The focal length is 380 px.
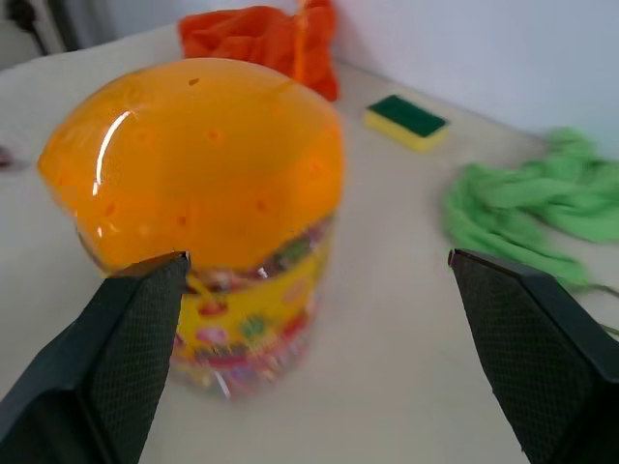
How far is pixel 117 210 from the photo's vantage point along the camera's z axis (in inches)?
6.05

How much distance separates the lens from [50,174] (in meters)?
0.173

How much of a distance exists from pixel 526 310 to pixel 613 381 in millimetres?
18

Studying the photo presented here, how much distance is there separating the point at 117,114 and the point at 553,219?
43.6 centimetres

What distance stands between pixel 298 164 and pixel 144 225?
68 mm

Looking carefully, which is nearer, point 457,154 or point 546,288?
point 546,288

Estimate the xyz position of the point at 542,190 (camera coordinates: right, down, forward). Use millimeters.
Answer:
(268, -45, 424)

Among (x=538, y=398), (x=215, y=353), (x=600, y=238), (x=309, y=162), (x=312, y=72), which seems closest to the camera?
(x=538, y=398)

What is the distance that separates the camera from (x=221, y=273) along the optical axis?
169 millimetres

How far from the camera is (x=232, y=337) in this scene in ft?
0.709

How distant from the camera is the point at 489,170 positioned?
1.481ft

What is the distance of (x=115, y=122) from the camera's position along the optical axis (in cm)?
16.8

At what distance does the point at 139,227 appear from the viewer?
15.3 cm

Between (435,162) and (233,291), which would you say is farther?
(435,162)

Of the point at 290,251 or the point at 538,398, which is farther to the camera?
the point at 290,251

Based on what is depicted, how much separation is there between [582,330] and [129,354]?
7.8 centimetres

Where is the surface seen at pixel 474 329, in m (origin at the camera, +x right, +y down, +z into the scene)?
(0.041, 0.024, 0.092)

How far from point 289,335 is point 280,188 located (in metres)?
0.124

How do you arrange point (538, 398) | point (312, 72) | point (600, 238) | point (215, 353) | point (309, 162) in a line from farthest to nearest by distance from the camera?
point (312, 72) → point (600, 238) → point (215, 353) → point (309, 162) → point (538, 398)

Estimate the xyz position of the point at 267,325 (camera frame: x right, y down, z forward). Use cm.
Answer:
(-2.1, 5.5, 22.0)

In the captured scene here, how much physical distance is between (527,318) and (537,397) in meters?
0.014

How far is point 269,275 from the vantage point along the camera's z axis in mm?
183

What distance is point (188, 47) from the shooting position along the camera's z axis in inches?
23.40
